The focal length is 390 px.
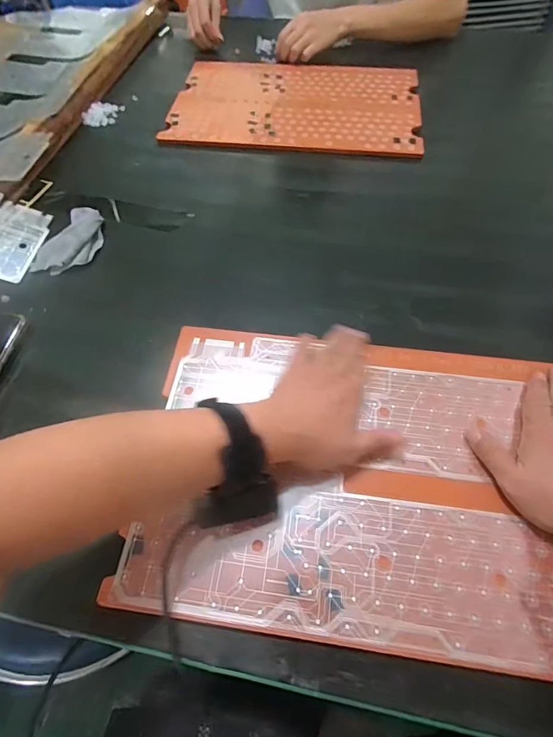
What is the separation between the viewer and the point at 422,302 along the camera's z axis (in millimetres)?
460

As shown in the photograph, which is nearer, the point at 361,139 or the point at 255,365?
the point at 255,365

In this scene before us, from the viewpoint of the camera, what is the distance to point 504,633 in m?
0.302

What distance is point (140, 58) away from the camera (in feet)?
2.799

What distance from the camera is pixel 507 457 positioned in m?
0.352

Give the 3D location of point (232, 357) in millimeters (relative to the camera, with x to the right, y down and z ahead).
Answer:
(-48, -12, 432)

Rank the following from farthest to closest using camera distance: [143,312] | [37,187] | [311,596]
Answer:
[37,187], [143,312], [311,596]

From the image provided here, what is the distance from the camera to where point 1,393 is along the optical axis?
437mm

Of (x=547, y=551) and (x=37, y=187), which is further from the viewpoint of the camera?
(x=37, y=187)

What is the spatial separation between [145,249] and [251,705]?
535mm

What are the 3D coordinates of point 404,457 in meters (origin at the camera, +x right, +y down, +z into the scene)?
(0.122, 0.085, 0.373)

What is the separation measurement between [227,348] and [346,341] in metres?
0.132

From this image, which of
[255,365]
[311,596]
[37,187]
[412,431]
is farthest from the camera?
[37,187]

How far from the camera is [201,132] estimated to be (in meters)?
0.657

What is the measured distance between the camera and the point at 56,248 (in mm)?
529

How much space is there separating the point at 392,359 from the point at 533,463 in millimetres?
158

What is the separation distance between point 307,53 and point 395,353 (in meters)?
0.675

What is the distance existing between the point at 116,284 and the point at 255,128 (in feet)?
1.231

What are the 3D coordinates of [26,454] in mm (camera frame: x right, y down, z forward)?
(-143, 49, 223)

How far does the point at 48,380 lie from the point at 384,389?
37.3 cm

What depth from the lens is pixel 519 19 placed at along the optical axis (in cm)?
160.3

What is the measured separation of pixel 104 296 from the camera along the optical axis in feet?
1.641

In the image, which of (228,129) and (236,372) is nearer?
(236,372)
